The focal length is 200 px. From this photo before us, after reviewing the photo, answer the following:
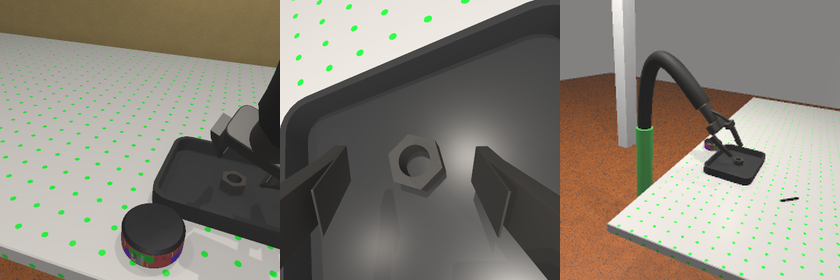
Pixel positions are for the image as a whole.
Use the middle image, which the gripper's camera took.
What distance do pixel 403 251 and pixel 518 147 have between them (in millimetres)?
118

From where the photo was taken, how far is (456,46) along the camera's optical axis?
0.171 metres

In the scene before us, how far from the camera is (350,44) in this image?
0.241 metres

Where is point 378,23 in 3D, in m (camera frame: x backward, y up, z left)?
(-0.239, 0.142, 0.051)

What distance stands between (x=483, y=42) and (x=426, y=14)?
8.9 cm

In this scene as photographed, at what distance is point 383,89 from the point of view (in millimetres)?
198

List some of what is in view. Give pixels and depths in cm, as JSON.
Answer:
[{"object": "tray", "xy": [462, 104], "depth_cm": 17.6}, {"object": "nut", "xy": [403, 157], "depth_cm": 16.1}]

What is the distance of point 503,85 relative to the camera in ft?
0.563

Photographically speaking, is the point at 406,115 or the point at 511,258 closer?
the point at 511,258

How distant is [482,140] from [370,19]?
20.5 cm

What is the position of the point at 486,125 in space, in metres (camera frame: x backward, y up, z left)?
(-0.165, 0.012, -0.054)

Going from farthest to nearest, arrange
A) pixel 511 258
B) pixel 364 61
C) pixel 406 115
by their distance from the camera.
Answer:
pixel 364 61 → pixel 406 115 → pixel 511 258

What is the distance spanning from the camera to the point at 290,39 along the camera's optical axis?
0.277 metres

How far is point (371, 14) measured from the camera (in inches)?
9.75

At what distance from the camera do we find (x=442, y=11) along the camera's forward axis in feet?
0.716

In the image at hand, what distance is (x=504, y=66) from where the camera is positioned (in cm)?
17.7

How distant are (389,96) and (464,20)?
0.110 metres
